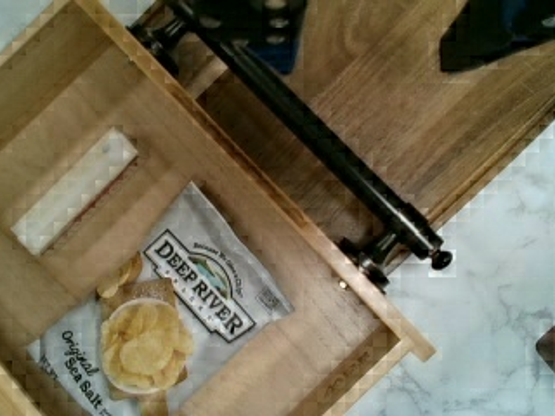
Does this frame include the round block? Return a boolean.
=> false
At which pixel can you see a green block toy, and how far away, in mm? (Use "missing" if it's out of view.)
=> missing
